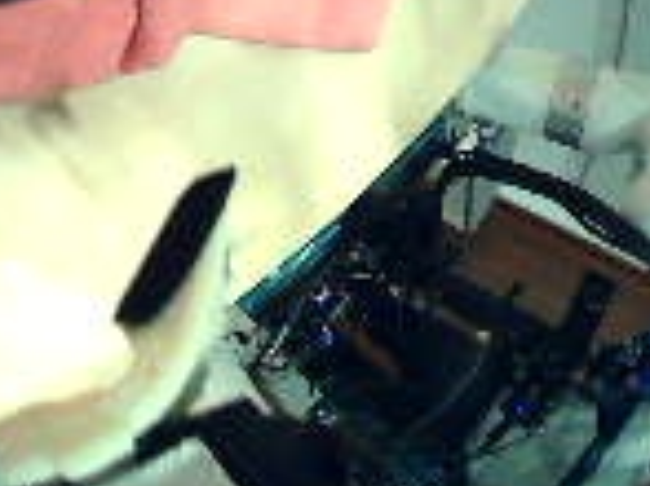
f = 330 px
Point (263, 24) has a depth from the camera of 4.7 in.
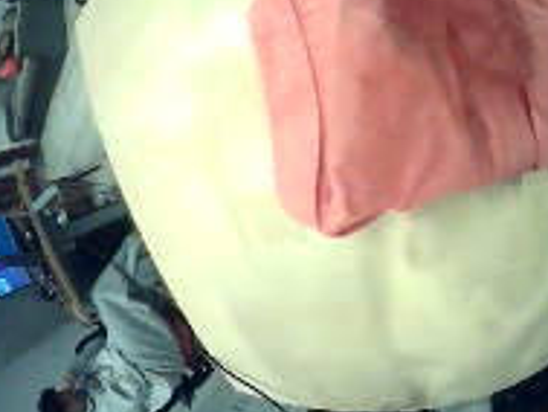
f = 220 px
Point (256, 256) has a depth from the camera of 8.3 in.
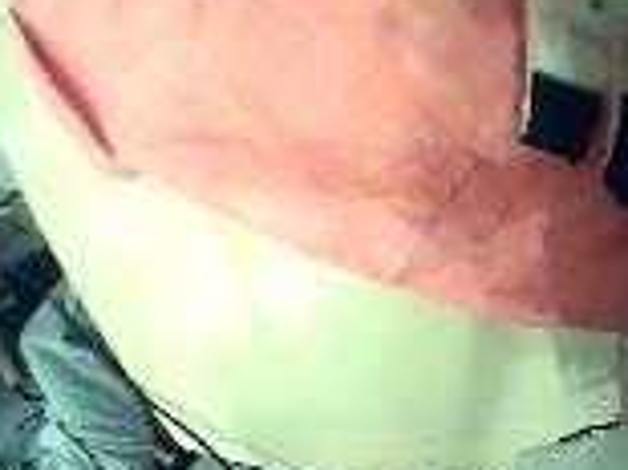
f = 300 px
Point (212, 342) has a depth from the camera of 7.7 in.
